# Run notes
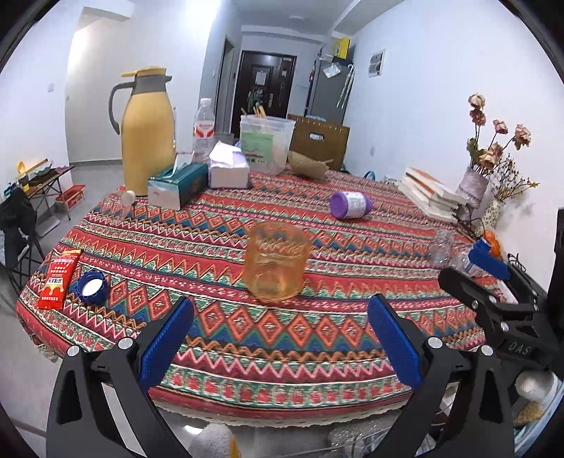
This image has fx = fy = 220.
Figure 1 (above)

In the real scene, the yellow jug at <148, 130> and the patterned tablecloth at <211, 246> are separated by 0.31m, point to point.
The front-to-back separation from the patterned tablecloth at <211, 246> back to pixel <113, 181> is 1.70m.
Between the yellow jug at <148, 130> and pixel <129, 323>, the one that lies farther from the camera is the yellow jug at <148, 130>.
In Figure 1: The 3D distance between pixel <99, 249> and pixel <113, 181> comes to 2.58m.
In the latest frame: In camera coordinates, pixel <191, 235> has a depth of 0.36m.
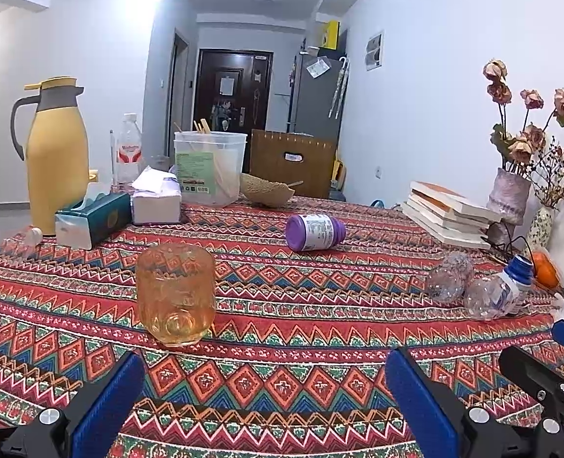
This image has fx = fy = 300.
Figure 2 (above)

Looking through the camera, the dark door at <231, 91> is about 4.55m away.
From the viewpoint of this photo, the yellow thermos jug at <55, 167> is 0.43m away.
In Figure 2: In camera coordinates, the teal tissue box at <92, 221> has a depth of 0.43m.
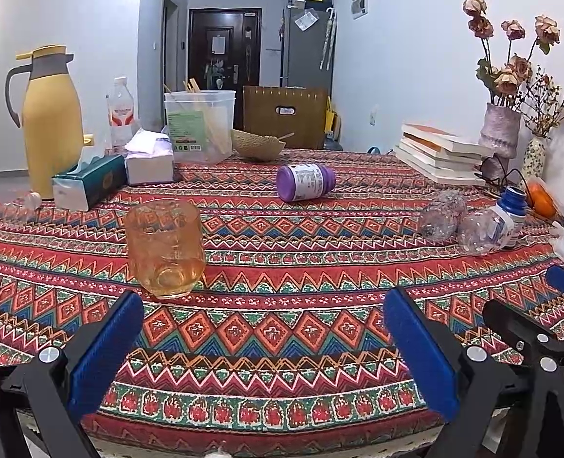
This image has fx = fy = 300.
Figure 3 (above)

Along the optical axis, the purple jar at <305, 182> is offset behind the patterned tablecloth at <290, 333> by 0.23m.
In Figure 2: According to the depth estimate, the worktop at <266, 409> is 0.22m from the camera.
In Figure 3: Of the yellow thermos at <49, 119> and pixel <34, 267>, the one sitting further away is the yellow thermos at <49, 119>.
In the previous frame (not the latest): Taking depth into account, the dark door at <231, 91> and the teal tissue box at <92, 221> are 4.73m apart.
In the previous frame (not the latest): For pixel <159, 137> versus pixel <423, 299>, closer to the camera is pixel <423, 299>.
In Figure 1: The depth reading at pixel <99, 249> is 0.28m.
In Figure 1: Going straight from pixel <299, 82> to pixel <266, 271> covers 4.95m.
